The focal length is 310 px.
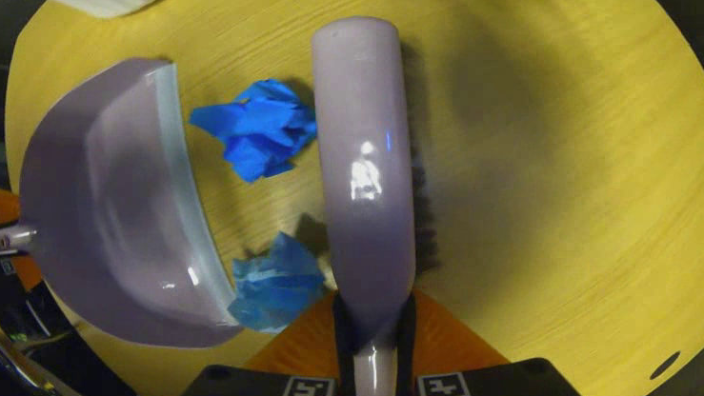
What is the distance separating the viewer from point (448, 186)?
152mm

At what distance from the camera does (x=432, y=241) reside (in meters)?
0.16

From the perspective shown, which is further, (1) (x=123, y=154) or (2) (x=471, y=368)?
(1) (x=123, y=154)

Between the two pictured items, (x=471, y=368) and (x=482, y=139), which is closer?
(x=471, y=368)

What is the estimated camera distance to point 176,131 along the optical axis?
0.17m

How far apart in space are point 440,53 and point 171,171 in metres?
0.18

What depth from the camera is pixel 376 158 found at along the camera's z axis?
0.321 ft

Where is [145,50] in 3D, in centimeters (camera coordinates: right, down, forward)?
(-15.5, -11.6, 16.0)

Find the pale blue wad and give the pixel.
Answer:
(276, 283)

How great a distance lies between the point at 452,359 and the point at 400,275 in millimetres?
41

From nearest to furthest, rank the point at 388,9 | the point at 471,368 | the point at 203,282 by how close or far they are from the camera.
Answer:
1. the point at 471,368
2. the point at 388,9
3. the point at 203,282

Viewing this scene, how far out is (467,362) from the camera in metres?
0.08

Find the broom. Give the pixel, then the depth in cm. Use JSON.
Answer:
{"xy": [364, 159], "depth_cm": 9.8}

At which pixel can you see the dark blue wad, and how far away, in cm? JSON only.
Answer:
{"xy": [259, 127], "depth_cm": 13.4}

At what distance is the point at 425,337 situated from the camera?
0.09 metres

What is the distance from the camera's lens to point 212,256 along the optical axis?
0.18 meters

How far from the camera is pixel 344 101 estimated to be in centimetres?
9.6

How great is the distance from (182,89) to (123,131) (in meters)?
0.07

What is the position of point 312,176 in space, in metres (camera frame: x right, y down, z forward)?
(-0.021, -0.013, 0.160)

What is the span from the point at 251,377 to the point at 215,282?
0.14m
